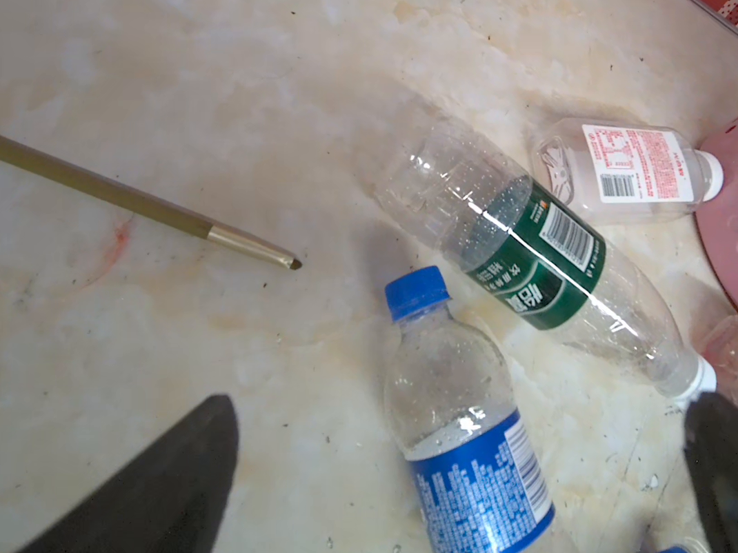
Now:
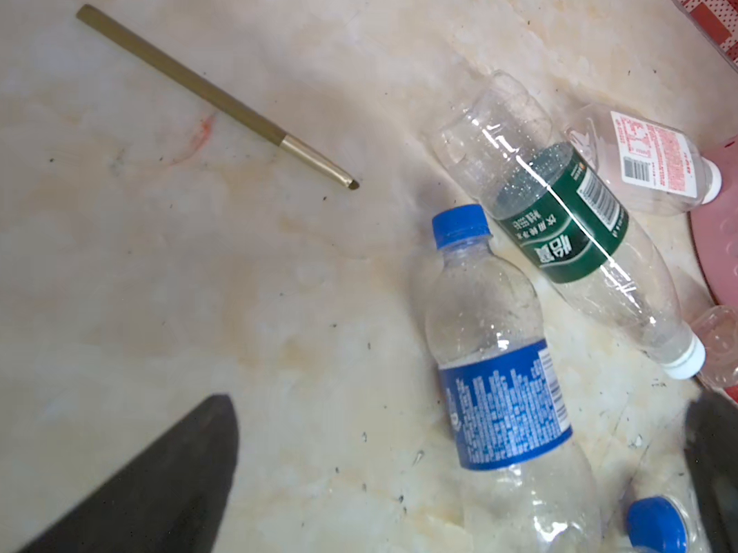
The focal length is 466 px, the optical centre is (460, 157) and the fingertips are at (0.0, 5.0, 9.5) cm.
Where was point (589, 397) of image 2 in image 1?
[591, 443]
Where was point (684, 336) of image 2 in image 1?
[691, 363]
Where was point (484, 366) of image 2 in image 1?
[443, 460]
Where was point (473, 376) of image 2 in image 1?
[432, 472]
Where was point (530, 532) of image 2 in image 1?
out of view
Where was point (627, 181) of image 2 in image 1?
[607, 201]
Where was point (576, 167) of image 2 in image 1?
[537, 207]
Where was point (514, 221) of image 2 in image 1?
[478, 274]
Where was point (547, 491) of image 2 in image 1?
out of view
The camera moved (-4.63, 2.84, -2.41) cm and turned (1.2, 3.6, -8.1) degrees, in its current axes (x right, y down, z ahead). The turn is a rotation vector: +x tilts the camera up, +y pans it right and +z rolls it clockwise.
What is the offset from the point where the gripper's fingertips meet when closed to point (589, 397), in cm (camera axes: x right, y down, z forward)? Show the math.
In image 1: (591, 443)
Lens distortion: small
Corrected for the turn = (591, 443) rotated by (-1.2, -3.6, 8.1) degrees = (520, 466)
Shift in x = 520 - 589 = -69 px
Pixels from centre = 520 - 460 = 60 px
Depth = (focal length · move right - pixels from centre · move ahead) / shift = (466 · (-4.63) - 60 · (-2.41)) / (-69) = (-2157.58 - (-144.6)) / (-69) = -2012.98 / (-69) = 29.2 cm
Right of the camera ≈ 8.1 cm
Down from the camera ≈ 14.2 cm
From the fingertips = (right, down, depth) - fingertips = (8.1, 14.2, 29.2) - (0.0, 5.0, 9.5) = (8.1, 9.2, 19.7) cm
Would closing now pinch that exact spot? no
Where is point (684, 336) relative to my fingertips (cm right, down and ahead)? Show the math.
In image 1: (691, 363)
Lens distortion: small
Corrected for the turn = (691, 363) rotated by (-1.2, -3.6, 8.1) degrees = (627, 397)
Shift in y = 397 - 336 = 61 px
Pixels from centre = 397 - 157 = 240 px
Depth = (focal length · move down - pixels from centre · move ahead) / shift = (466 · 2.84 - 240 · (-2.41)) / 61 = (1323.44 - (-578.4)) / 61 = 1901.84 / 61 = 31.2 cm
Right of the camera ≈ 15.0 cm
Down from the camera ≈ 11.3 cm
From the fingertips = (right, down, depth) - fingertips = (15.0, 11.3, 31.2) - (0.0, 5.0, 9.5) = (15.0, 6.3, 21.7) cm
Would closing now pinch that exact spot? no
